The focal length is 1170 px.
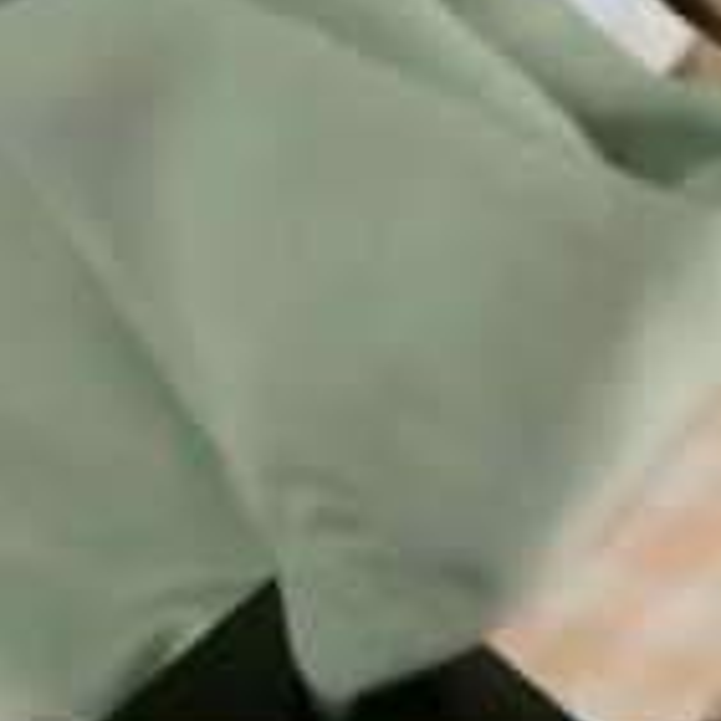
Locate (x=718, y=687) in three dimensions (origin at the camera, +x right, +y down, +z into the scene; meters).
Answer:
(0.178, 0.163, 0.589)

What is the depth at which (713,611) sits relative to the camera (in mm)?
551

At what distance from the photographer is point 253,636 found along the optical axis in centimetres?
15.7

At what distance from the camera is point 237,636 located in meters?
0.157

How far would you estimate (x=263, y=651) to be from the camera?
0.500 feet

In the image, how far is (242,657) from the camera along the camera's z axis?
0.150 metres

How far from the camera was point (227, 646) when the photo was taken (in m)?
0.153

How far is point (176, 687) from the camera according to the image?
0.461ft

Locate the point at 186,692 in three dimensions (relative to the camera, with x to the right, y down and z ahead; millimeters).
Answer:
(-21, 40, 139)

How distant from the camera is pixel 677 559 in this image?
20.51 inches

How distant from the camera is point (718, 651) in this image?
571 mm
